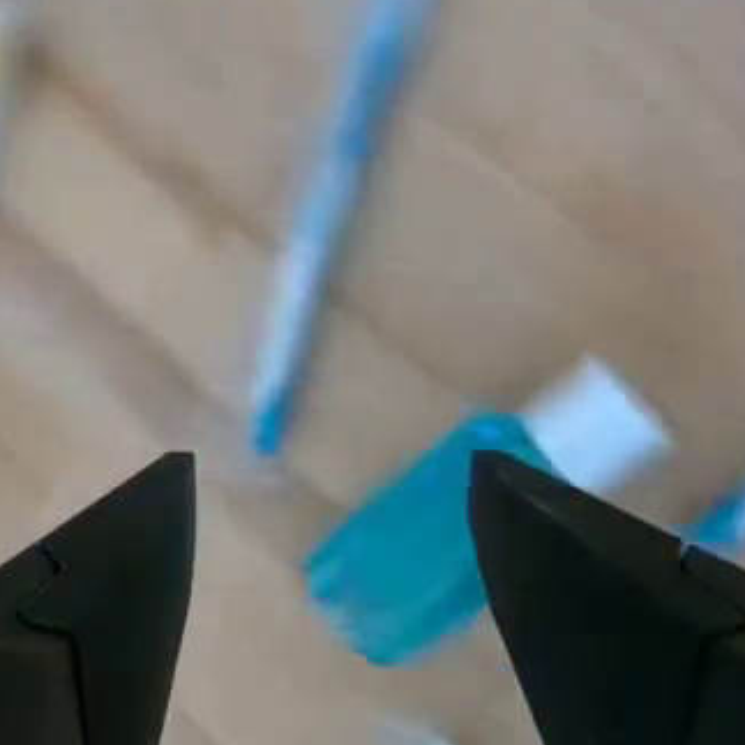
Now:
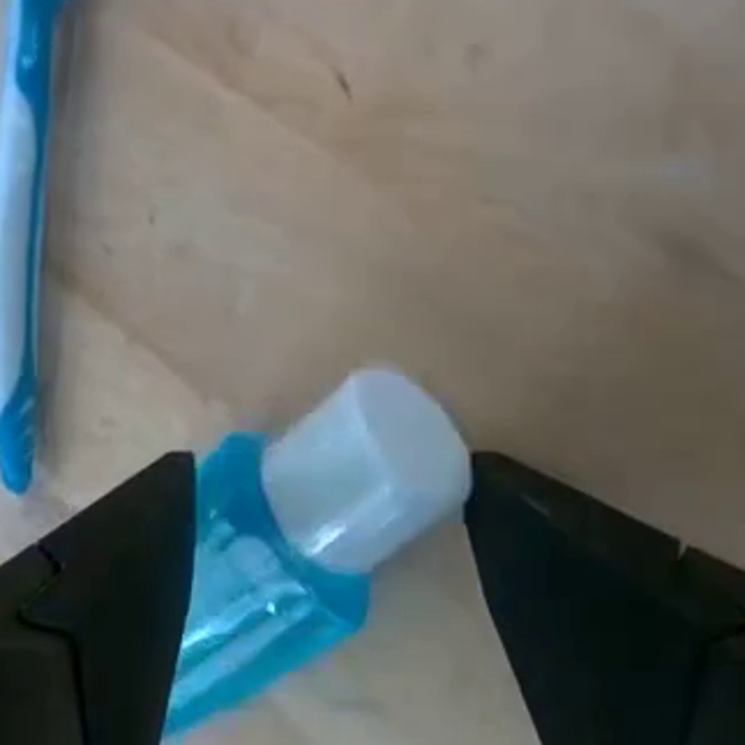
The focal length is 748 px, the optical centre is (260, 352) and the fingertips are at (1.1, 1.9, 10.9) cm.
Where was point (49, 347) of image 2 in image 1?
[314, 348]
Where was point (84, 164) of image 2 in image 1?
[364, 212]
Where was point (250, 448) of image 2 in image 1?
[506, 422]
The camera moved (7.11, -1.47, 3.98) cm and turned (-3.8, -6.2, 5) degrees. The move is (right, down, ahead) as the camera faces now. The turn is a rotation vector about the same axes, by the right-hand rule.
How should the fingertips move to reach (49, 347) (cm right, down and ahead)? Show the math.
In image 1: (314, 348)
Lens distortion: small
Without the rotation = (314, 348) rotated by (3.8, 6.2, -5) degrees = (394, 290)
Parallax in x = 394 - 49 = 345 px
Pixels from centre = 394 - 260 = 134 px
Depth = (focal length * move right - pixels from centre * move ahead) / parallax = (748 * 7.11 - 134 * 3.98) / 345 = (5318.28 - 533.32) / 345 = 4784.96 / 345 = 13.9 cm
Right of the camera = (x - centre x) * depth / focal length = (49 - 260) * 13.9 / 748 = -3.9 cm
Down from the camera = (y - centre y) * depth / focal length = (347 - 352) * 13.9 / 748 = -0.1 cm
From the fingertips = (right, down, depth) - fingertips = (-3.9, -0.1, 13.9) - (1.1, 1.9, 10.9) = (-5.0, -2.0, 3.0) cm
If I closed now, would that point be between the fingertips? no
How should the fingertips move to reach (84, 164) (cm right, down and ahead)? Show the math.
In image 1: (364, 212)
Lens distortion: small
Without the rotation = (364, 212) rotated by (3.8, 6.2, -5) degrees = (435, 144)
Parallax in x = 435 - 84 = 351 px
Pixels from centre = 435 - 260 = 175 px
Depth = (focal length * move right - pixels from centre * move ahead) / parallax = (748 * 7.11 - 175 * 3.98) / 351 = (5318.28 - 696.5) / 351 = 4621.78 / 351 = 13.2 cm
Right of the camera = (x - centre x) * depth / focal length = (84 - 260) * 13.2 / 748 = -3.1 cm
Down from the camera = (y - centre y) * depth / focal length = (164 - 352) * 13.2 / 748 = -3.3 cm
From the fingertips = (right, down, depth) - fingertips = (-3.1, -3.3, 13.2) - (1.1, 1.9, 10.9) = (-4.2, -5.2, 2.3) cm
If I closed now, would that point be between the fingertips? no
